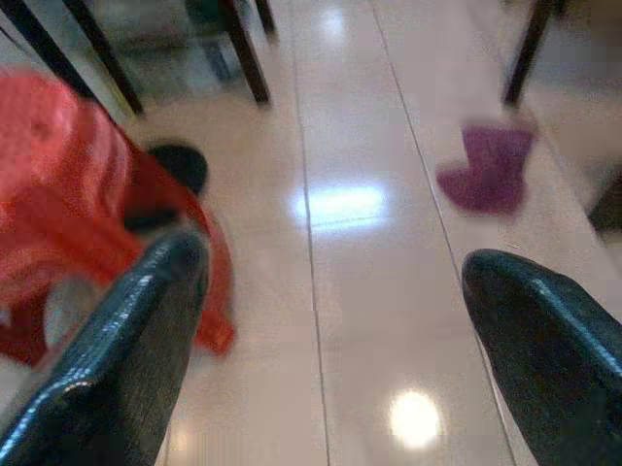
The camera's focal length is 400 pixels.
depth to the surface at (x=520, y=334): 7.8 cm.
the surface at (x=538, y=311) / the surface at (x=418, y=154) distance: 95.9 cm.
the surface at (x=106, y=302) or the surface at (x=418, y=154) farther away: The surface at (x=418, y=154).
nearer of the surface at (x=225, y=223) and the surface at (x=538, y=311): The surface at (x=538, y=311).
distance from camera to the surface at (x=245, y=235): 95.2 cm.
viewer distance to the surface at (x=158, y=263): 7.8 cm.
